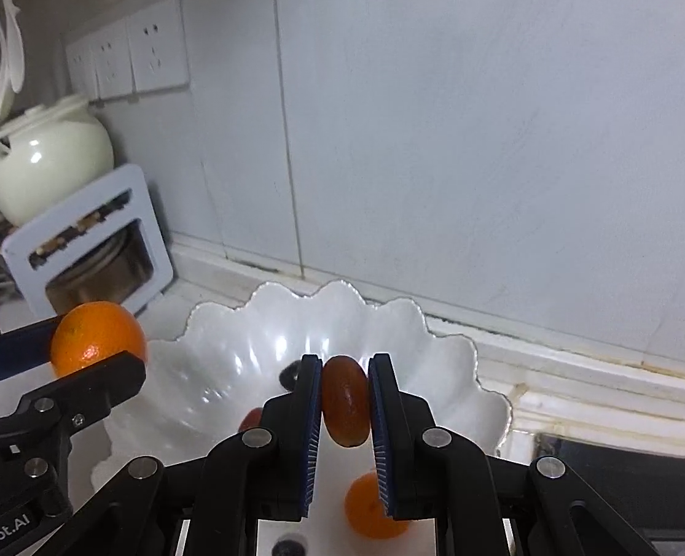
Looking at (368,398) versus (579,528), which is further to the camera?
(368,398)

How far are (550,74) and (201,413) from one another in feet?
1.17

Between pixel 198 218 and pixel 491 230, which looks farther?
pixel 198 218

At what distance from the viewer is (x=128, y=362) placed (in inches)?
4.84

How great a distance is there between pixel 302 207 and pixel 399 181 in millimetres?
98

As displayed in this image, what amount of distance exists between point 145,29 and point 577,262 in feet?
1.46

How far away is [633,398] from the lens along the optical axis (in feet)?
0.86

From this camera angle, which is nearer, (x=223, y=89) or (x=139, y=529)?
(x=139, y=529)

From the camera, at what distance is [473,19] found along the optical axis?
183mm

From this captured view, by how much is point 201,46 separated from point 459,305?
326mm

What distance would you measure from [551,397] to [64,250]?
1.584 ft

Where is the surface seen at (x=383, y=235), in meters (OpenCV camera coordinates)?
(0.034, -0.035, 0.313)

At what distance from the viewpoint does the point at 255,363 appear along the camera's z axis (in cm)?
32.2

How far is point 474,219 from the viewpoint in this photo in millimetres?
266

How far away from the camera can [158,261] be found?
422mm

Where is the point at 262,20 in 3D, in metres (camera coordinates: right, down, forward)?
(-0.063, -0.200, 0.241)

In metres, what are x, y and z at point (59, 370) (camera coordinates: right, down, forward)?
(-0.116, 0.039, 0.121)

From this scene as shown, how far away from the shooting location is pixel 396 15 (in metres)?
0.20

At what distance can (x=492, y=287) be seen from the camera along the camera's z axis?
0.29 meters

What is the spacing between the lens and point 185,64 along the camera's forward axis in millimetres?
291

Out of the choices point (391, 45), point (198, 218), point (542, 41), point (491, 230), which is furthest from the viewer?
point (198, 218)

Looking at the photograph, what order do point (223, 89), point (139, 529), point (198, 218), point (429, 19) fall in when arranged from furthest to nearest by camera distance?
1. point (198, 218)
2. point (223, 89)
3. point (429, 19)
4. point (139, 529)

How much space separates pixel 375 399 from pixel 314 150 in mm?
242
